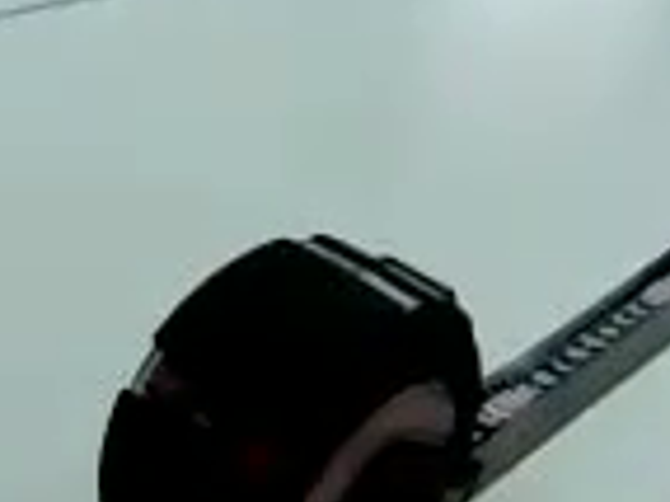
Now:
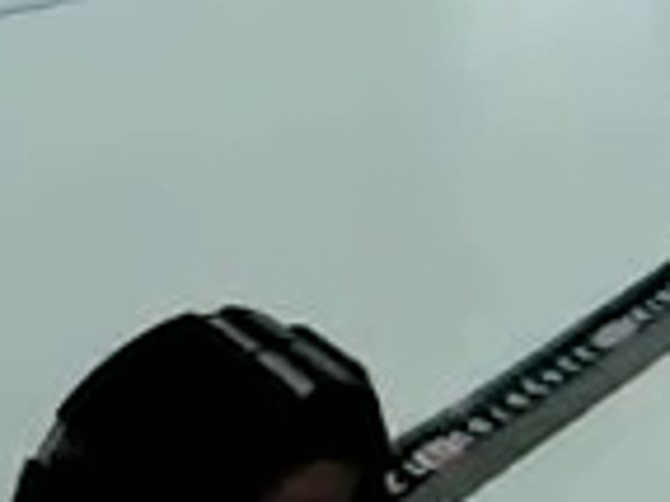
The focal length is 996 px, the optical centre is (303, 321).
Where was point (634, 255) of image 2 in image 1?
out of view
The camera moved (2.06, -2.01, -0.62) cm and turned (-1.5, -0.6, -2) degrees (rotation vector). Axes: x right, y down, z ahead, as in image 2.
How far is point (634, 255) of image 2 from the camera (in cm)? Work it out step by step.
Match in image 1: out of view, so can't triangulate
Depth ≈ 40.0 cm
